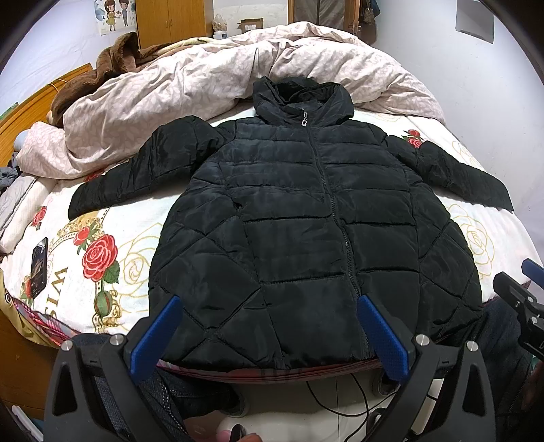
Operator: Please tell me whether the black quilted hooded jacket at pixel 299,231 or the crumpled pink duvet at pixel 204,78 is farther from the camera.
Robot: crumpled pink duvet
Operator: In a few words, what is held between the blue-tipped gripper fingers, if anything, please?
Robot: Nothing is held
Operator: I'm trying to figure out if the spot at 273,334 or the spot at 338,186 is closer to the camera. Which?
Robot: spot at 273,334
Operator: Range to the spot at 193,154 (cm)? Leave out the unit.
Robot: 35.9
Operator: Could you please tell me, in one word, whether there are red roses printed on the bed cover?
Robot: Yes
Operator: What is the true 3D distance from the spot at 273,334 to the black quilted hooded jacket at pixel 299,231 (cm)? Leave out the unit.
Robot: 13.3
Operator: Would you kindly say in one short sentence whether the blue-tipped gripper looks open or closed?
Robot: The gripper looks open.
